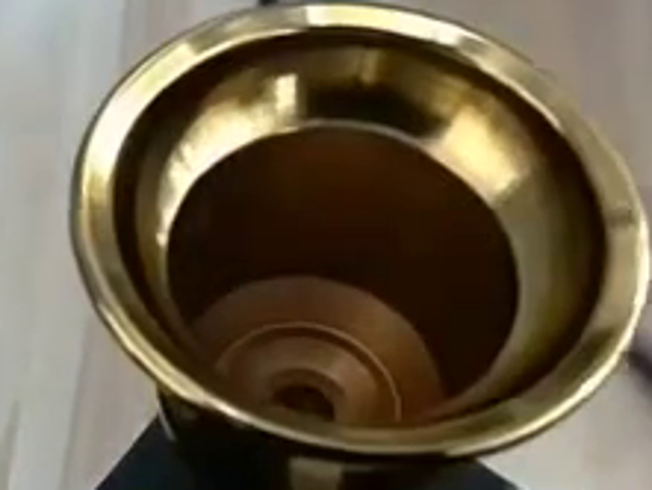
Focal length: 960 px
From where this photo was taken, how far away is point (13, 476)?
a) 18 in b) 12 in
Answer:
b
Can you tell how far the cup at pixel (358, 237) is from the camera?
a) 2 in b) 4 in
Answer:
b
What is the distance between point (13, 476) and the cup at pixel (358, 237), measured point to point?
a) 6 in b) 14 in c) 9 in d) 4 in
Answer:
c
